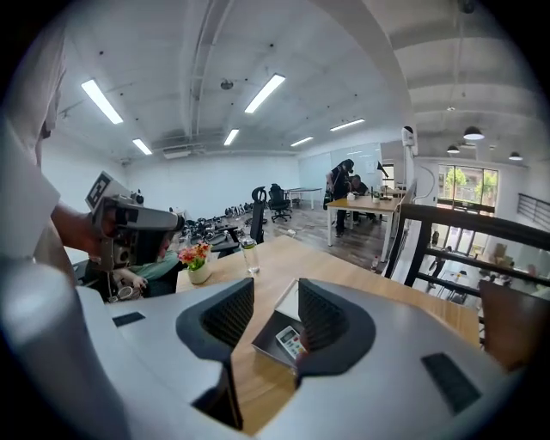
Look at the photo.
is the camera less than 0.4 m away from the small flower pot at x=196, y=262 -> nope
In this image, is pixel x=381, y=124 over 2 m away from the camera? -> yep
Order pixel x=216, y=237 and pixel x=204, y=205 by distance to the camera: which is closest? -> The closer one is pixel x=216, y=237.
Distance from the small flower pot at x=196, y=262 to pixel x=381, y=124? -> That's roughly 5.88 m.
